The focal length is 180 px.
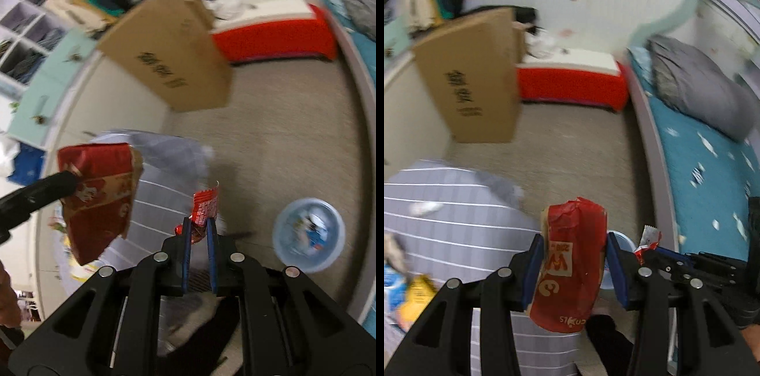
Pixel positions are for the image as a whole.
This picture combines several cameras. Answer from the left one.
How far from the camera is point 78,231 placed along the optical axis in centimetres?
13.0

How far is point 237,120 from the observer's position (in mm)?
1014

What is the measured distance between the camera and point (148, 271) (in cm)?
7.1

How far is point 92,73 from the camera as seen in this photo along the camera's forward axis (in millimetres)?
745

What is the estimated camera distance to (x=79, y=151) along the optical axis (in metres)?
0.119

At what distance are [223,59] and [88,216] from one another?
4.126ft

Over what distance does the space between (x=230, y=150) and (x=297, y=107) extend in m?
0.491

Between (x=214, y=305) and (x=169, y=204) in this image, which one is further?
(x=214, y=305)

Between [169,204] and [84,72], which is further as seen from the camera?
[84,72]

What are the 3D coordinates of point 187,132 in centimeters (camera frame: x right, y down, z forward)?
(-0.6, -39.9, 123.1)

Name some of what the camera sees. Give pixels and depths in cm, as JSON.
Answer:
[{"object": "pale blue trash bin", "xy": [309, 235], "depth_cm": 63.6}, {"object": "small red snack wrapper", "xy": [206, 207], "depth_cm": 12.4}]

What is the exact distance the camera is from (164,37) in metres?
0.609

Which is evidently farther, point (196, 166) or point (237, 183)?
point (237, 183)

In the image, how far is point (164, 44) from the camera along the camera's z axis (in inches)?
25.87

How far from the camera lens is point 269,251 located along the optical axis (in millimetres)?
754

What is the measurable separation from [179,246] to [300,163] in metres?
0.880

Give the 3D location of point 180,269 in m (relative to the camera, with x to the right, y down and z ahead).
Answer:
(-0.004, 0.037, 0.075)

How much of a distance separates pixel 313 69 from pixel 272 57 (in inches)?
11.67
